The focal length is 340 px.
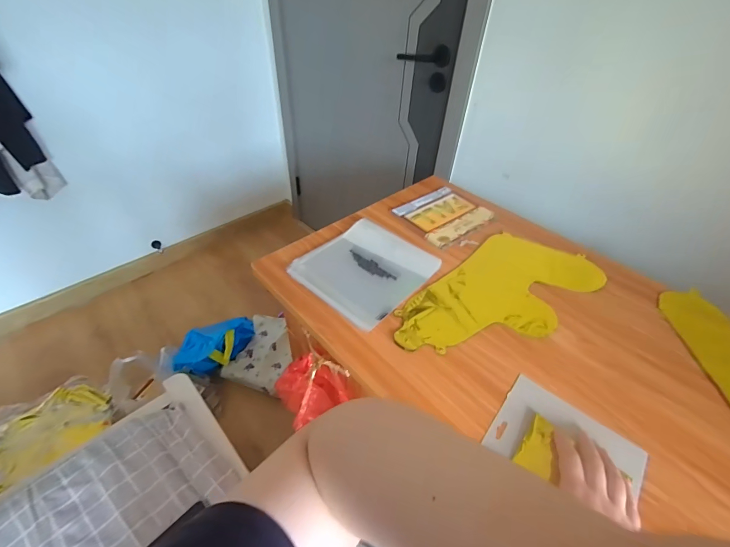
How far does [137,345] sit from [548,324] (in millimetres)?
1589

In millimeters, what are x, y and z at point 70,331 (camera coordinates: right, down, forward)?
(-1233, 244, 1420)

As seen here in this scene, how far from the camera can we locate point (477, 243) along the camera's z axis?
717 millimetres

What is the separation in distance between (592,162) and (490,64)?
38.2 centimetres

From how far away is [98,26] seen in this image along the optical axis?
1.202m

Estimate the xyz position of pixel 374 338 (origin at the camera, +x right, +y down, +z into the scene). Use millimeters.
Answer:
(15, 101, 526)

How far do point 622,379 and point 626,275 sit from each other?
25.3 centimetres

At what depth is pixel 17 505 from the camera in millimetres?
636

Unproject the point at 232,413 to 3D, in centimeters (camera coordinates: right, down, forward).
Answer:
(-46.7, 49.2, 119.3)

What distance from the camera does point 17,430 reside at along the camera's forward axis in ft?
3.524

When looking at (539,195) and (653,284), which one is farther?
(539,195)

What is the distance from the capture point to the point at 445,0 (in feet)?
2.840

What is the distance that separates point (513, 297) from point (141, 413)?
845 mm

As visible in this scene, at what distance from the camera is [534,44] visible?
33.20 inches

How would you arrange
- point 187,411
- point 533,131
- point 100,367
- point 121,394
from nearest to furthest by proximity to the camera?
1. point 187,411
2. point 533,131
3. point 121,394
4. point 100,367

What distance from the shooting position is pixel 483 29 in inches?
32.63

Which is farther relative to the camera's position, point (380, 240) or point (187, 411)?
point (187, 411)

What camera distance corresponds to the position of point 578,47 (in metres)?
0.822

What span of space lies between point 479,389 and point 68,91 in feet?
5.265

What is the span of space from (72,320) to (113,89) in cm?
95.8

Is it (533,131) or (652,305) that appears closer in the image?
(652,305)

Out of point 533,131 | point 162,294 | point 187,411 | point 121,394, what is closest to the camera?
point 187,411

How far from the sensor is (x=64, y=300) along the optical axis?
149.7 centimetres
